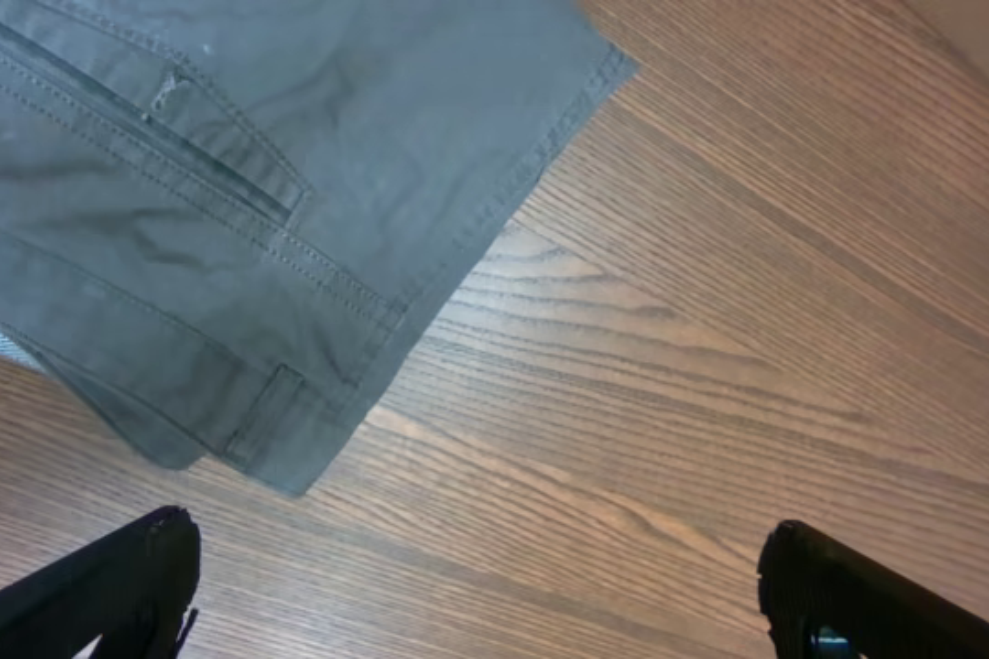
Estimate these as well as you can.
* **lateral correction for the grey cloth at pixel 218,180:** left
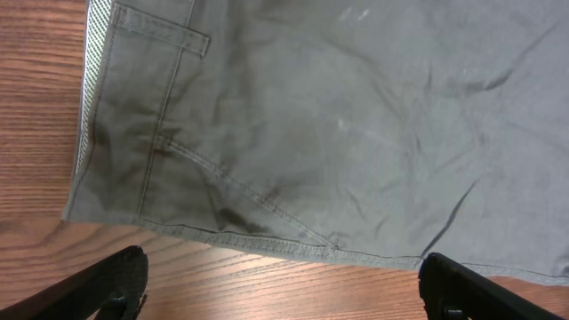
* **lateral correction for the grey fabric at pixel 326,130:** right
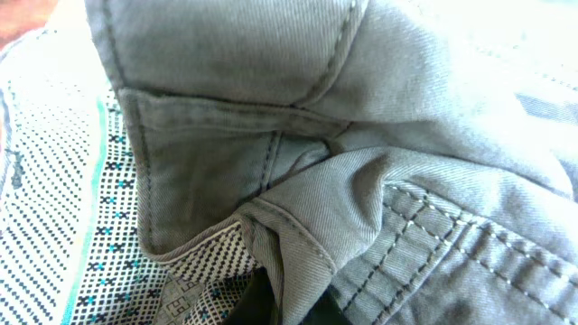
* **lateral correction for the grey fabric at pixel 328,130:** right
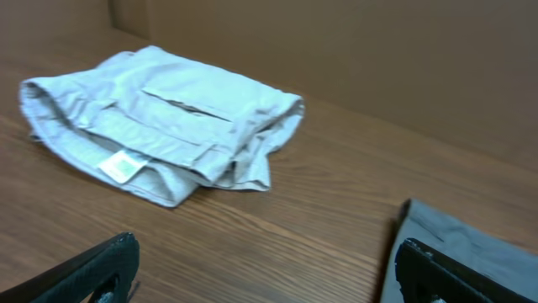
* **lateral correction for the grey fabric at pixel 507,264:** right
